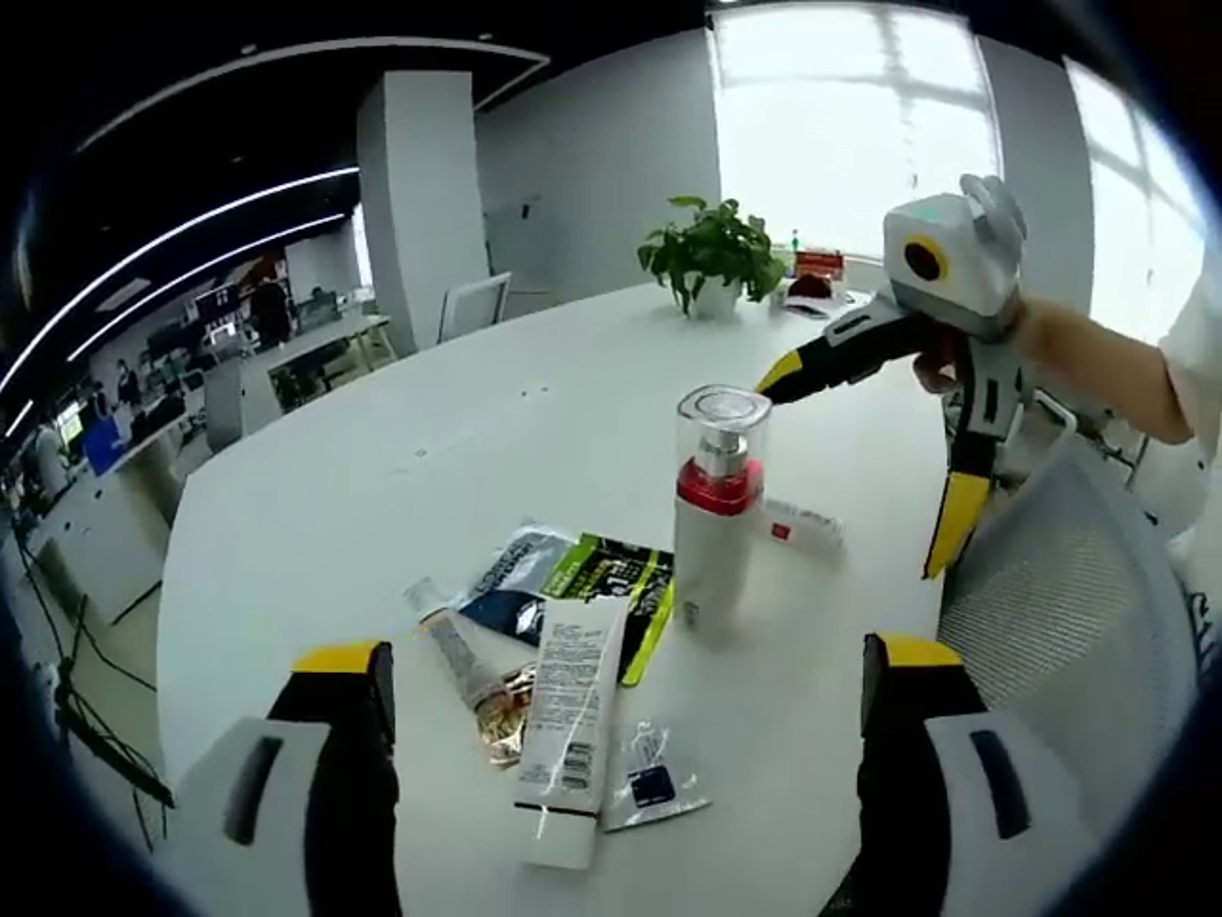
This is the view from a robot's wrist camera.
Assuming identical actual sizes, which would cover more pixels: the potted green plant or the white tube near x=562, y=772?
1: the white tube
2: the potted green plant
1
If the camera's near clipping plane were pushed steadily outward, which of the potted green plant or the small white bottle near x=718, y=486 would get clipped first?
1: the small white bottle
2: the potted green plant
1
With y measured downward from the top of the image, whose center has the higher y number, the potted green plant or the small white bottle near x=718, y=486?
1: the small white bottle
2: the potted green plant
1
